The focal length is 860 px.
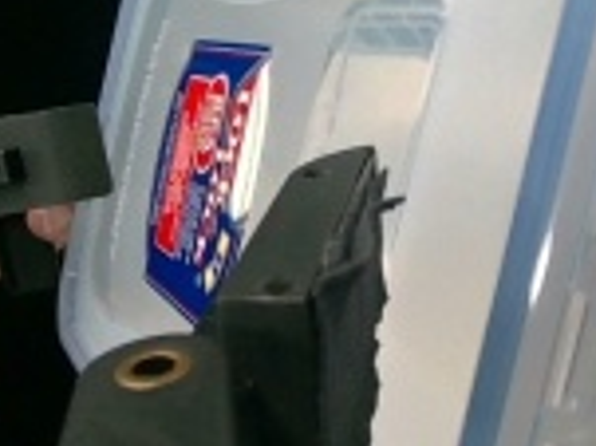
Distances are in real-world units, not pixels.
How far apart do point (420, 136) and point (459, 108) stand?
0.047 feet

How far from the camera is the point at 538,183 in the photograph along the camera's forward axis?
0.09 m

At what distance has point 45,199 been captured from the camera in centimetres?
23.5

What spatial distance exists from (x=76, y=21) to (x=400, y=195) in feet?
3.15

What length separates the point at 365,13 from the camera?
0.18 m

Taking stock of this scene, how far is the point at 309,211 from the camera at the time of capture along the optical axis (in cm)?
8.8

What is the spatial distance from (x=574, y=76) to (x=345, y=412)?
43 mm

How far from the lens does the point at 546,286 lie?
89 mm

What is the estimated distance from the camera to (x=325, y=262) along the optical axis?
78 millimetres

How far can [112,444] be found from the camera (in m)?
0.06

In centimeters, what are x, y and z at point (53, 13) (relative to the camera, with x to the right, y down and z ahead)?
(-26.6, -23.6, 102.5)

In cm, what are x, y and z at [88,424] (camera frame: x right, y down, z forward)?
(-1.4, 1.4, 6.6)

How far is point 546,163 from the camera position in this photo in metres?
0.09

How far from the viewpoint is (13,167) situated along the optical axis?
0.769 ft

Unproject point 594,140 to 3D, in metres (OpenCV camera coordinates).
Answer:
(0.032, -0.009, 0.089)
